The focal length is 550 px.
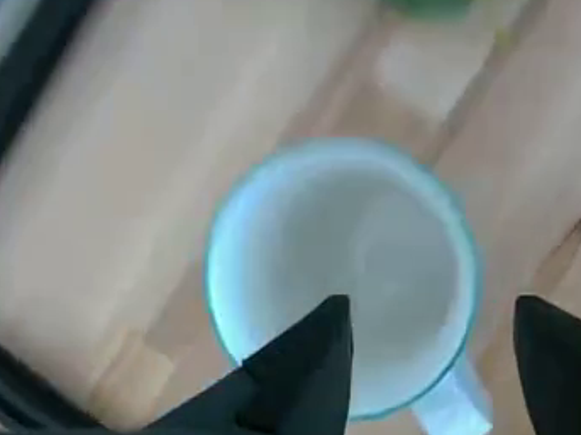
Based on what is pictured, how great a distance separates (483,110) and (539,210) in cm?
5.6

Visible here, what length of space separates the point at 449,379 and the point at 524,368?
6.72 inches

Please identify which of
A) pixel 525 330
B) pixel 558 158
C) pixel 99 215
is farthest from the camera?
pixel 99 215

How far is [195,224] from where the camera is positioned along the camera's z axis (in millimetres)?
301

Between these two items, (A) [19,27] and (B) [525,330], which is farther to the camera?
(A) [19,27]

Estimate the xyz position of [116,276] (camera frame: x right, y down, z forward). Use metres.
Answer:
(-0.090, 0.032, 0.312)

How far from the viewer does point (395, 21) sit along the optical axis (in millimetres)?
277

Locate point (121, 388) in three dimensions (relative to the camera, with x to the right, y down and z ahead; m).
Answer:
(-0.087, 0.090, 0.305)

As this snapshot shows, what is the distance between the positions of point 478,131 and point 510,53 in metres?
0.042

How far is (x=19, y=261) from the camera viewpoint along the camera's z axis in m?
0.330

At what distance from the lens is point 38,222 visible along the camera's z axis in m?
0.329

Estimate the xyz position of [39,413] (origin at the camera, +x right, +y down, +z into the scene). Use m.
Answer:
(-0.130, 0.104, 0.314)

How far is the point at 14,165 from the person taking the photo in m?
0.338

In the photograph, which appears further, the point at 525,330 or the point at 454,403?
the point at 454,403

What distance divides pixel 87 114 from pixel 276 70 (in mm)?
110

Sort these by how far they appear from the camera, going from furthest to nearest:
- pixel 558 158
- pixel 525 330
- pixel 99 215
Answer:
pixel 99 215, pixel 558 158, pixel 525 330

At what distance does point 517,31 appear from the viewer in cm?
25.7

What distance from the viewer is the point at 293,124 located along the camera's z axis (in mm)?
290

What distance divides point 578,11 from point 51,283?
309 millimetres

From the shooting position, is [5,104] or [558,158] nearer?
[558,158]

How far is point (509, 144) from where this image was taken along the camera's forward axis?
0.254 m

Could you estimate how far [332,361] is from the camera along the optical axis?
0.268 ft
